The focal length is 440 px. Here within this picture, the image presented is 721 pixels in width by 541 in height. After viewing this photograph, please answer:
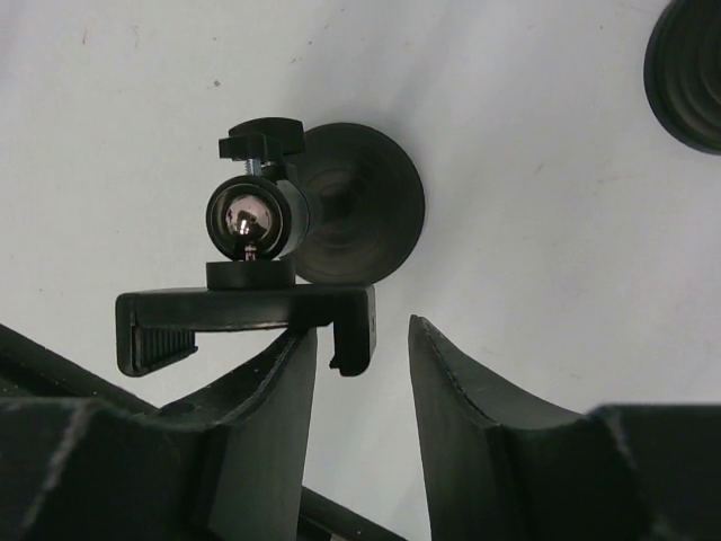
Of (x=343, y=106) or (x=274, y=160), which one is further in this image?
(x=343, y=106)

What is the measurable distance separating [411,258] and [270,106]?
143 mm

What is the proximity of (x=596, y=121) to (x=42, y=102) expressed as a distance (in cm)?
39.1

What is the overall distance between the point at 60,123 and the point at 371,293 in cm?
31.9

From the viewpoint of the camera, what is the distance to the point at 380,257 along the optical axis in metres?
0.30

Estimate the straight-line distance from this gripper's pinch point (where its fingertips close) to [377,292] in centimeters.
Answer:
16.3

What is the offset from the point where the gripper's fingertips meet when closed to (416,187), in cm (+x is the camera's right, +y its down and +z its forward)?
(3.5, -7.4, 14.3)

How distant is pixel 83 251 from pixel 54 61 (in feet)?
0.46

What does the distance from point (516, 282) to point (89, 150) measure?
324mm

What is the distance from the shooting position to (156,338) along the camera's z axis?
13.3cm

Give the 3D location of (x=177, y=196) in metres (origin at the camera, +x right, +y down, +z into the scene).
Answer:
(-0.138, -0.056, 0.321)

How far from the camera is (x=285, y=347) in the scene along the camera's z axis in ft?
0.36

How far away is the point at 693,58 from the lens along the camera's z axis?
0.835ft

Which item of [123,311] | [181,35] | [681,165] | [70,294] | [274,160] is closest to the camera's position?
[123,311]

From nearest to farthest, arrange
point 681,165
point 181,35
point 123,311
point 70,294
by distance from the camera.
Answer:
1. point 123,311
2. point 681,165
3. point 181,35
4. point 70,294

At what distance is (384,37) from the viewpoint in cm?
28.7

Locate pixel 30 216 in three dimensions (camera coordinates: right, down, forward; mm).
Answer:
(-260, -44, 339)

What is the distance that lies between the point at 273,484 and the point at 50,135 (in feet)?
1.17

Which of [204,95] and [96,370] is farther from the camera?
[96,370]

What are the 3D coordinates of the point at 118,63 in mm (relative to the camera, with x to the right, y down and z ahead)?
(-177, -150, 312)

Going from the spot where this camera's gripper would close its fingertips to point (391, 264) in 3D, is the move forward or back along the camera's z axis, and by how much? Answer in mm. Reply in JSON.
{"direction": "forward", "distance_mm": 149}

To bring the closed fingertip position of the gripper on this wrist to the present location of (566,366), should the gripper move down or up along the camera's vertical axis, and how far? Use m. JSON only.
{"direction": "down", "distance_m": 0.048}

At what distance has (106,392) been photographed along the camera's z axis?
35.3 centimetres

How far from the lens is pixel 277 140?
15.2cm

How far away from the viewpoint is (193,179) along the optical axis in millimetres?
318

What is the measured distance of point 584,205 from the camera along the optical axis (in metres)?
0.29

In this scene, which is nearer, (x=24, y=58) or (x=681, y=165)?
(x=681, y=165)
